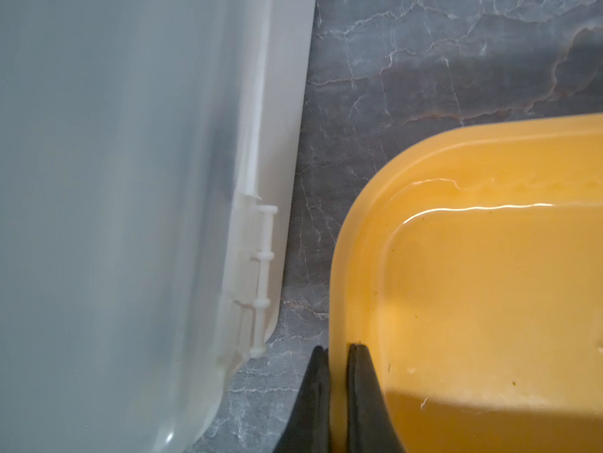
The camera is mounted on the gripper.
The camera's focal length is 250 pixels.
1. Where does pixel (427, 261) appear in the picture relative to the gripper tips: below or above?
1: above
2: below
1
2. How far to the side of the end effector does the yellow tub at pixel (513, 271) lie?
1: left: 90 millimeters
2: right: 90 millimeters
2
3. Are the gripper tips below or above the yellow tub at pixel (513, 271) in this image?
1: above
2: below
2
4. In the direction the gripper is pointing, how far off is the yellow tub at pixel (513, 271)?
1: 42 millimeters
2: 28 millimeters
1
